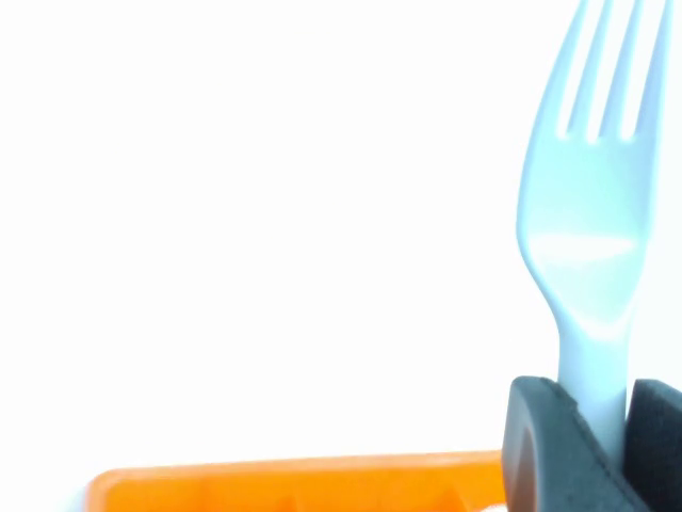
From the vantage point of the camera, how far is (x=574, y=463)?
8.2 cm

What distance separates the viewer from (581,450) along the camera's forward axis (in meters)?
0.085

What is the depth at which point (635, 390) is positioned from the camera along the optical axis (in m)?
0.108

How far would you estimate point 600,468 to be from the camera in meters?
0.081

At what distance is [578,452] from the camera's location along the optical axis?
8.4 cm

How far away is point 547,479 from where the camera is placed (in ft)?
0.258
